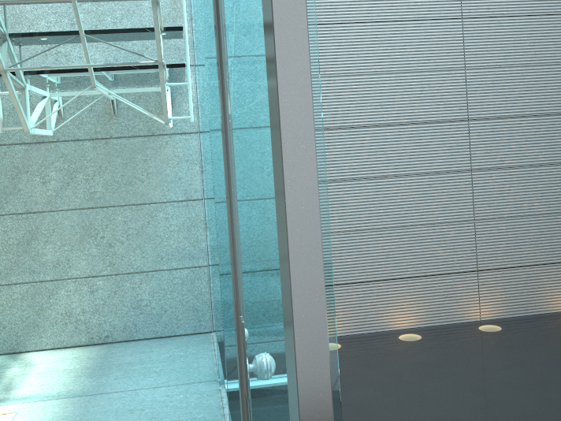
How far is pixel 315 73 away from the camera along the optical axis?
2.36 metres

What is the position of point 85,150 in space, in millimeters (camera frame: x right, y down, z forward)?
(-1145, -355, 4105)

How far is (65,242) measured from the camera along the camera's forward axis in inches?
163

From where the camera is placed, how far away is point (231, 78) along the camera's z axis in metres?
1.12

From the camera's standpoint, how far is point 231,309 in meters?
1.76

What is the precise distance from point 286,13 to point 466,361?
336 cm

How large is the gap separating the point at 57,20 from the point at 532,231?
10.3 ft

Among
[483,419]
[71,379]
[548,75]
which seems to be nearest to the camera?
[483,419]

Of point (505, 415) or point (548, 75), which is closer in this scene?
point (505, 415)

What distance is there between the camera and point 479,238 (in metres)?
4.30

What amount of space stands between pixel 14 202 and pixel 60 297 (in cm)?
62

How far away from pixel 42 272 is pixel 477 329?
2578mm

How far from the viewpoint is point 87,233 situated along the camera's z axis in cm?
415

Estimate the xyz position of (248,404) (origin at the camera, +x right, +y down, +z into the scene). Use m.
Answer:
(-0.06, 0.35, 1.30)

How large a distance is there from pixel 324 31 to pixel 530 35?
4.28 feet

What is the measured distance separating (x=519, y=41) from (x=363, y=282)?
177 cm

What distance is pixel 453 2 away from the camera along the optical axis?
13.6ft

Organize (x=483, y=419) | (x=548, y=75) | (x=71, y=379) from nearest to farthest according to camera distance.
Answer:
1. (x=483, y=419)
2. (x=71, y=379)
3. (x=548, y=75)

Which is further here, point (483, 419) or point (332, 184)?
point (332, 184)

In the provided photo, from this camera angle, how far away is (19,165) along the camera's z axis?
4064mm

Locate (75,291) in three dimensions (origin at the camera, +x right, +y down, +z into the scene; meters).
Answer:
(-1.20, 0.47, 4.17)

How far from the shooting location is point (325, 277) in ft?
7.98

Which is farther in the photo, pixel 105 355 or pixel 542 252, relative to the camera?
pixel 542 252
